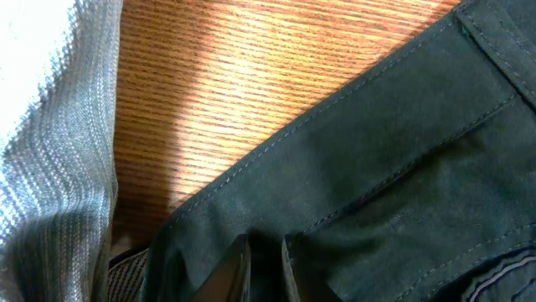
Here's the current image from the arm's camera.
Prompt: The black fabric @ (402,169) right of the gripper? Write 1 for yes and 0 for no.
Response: 1

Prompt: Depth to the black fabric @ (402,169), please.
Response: Roughly 0.099 m.

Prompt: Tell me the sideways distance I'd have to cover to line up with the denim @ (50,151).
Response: It comes to 0.046 m to the left.

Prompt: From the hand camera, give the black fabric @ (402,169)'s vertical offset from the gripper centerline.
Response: 0.023 m up in the wrist view.

